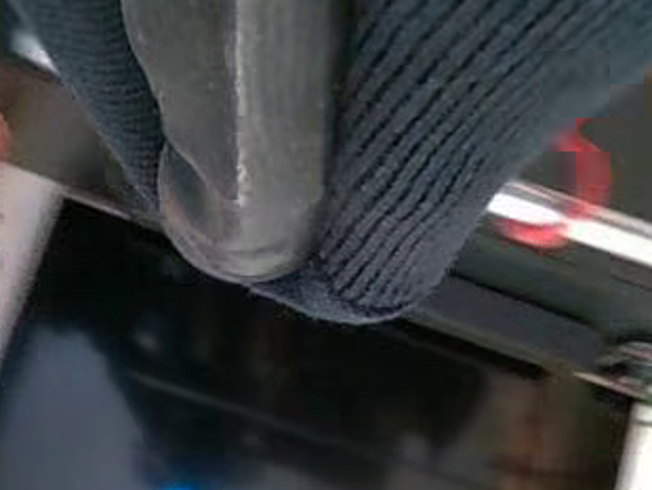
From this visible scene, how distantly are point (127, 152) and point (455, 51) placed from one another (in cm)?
4.1

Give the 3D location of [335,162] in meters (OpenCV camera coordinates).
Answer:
(0.001, -0.007, 0.076)

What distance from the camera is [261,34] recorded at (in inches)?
3.07

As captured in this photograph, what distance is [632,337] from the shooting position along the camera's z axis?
4.313 ft

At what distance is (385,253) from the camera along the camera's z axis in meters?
0.08

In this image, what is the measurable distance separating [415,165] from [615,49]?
0.02m

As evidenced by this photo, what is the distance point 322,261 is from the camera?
8.9cm

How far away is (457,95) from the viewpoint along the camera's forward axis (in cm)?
7.7

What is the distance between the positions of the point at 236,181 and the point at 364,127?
0.01 meters

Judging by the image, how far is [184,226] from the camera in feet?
0.31

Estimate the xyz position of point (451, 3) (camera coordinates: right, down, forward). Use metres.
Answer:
(0.010, -0.019, 0.069)

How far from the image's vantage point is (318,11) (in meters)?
0.08

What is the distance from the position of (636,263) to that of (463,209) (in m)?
1.19

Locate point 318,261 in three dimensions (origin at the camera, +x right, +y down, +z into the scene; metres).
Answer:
(-0.001, 0.002, 0.090)

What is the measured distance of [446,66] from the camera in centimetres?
7.5

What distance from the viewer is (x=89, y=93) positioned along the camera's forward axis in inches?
3.54

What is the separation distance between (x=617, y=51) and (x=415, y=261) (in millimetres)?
26
